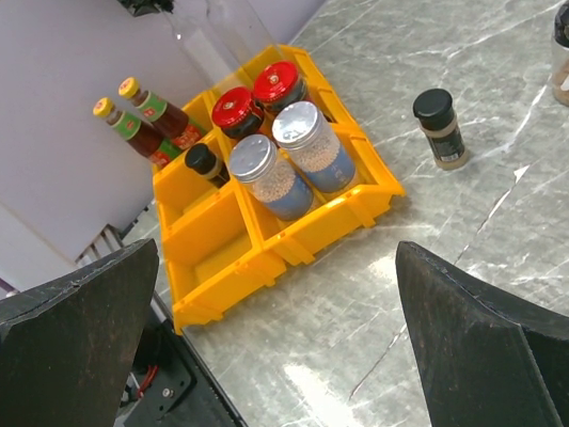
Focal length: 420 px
How far into the scene is the spot at <195, 259>, counting from the camera?
roughly 63.5 cm
Please tell me whether the spot at <99, 54> or the spot at <109, 335> is farther from the camera.
the spot at <99, 54>
How far from the camera would you say the spot at <21, 40> is?
roughly 59.2 cm
I'd like to know how much farther the spot at <90, 179> is than the spot at <494, 100> from where the camera is.
roughly 22.8 cm
Tell me how far into the scene the spot at <521, 274> sits, measured from the camera.
roughly 41.6 cm
How far apart are the spot at <494, 100> and the spot at <521, 274> in real space, point to point?
roughly 23.1 cm
Tell me how far it is between the spot at <99, 54> and the spot at <109, 335>.
roughly 66.6 cm
